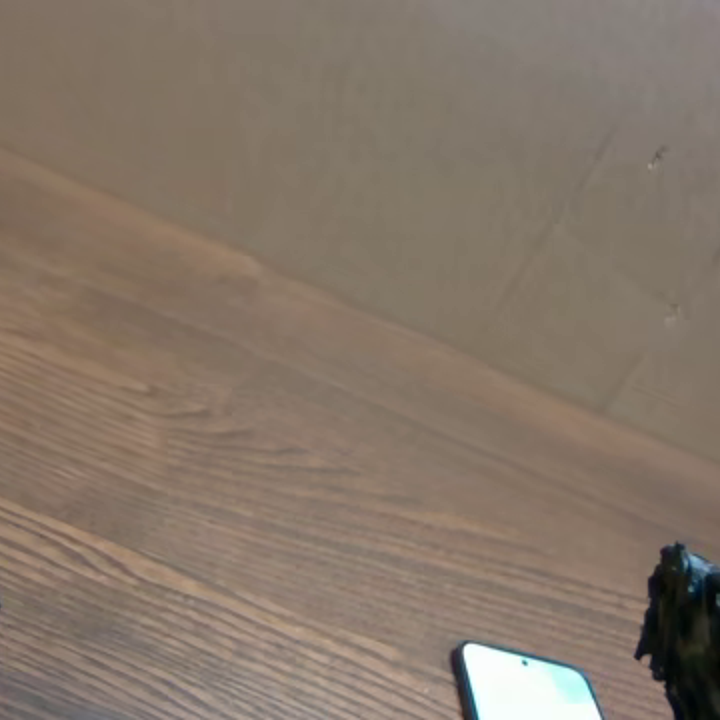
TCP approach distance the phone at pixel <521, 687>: 14 cm
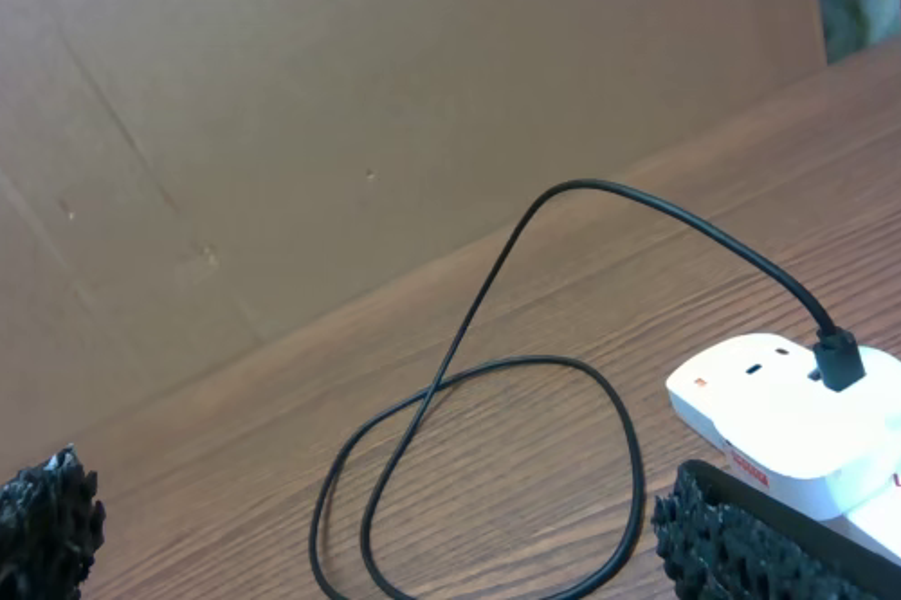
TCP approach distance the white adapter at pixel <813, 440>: 10 cm
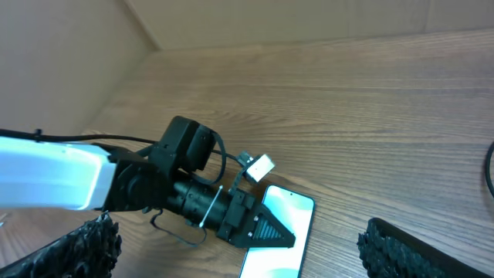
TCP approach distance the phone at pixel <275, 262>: 17 cm
